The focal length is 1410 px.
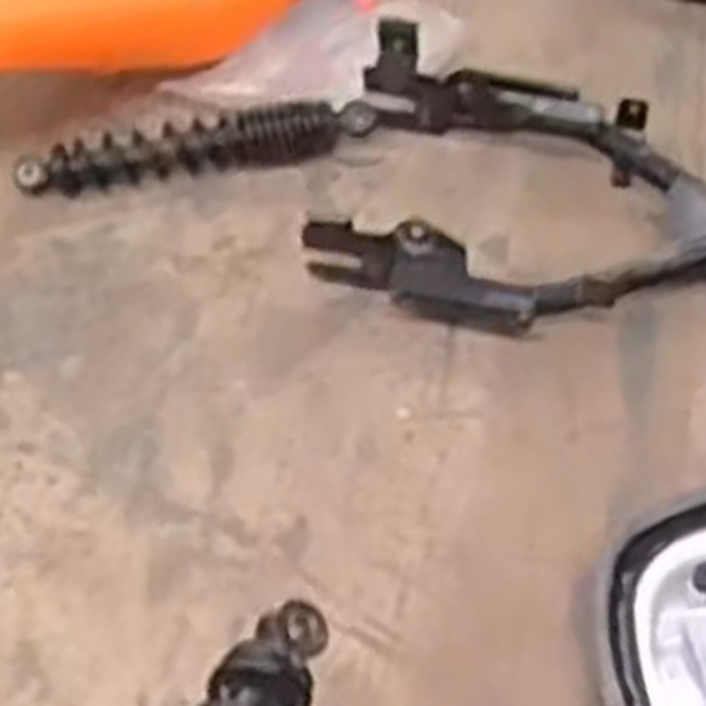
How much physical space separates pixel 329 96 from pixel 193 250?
176 mm

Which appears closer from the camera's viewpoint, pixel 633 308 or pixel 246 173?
pixel 633 308

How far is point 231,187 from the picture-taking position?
1182 millimetres

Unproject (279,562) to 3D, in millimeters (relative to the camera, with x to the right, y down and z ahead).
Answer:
(-49, 141, 949)

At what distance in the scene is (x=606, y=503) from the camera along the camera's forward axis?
37.93 inches

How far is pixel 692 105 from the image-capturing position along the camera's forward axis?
1230mm

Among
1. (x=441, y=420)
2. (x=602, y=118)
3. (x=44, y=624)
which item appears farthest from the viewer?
(x=602, y=118)

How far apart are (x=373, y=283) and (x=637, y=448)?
243 mm

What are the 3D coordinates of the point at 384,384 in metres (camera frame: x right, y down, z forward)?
(0.023, 0.023, 1.046)

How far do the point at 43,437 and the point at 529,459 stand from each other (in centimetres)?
34.8

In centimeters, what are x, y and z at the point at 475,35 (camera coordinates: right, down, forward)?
(11.1, -28.3, 127.1)

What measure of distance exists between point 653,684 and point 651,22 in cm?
68.2

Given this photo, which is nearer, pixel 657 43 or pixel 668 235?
pixel 668 235

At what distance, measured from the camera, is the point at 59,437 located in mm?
1027

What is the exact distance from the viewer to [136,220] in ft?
3.817

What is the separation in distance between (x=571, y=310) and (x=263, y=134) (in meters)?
0.297

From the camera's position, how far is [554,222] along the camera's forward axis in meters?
1.156

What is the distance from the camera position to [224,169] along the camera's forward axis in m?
1.183

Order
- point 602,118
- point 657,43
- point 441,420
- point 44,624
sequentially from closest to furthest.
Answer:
point 44,624, point 441,420, point 602,118, point 657,43

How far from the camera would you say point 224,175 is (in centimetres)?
118.3

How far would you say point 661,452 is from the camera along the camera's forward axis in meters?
0.993

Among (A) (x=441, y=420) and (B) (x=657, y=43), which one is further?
(B) (x=657, y=43)

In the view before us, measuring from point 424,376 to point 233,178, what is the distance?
25.7 centimetres
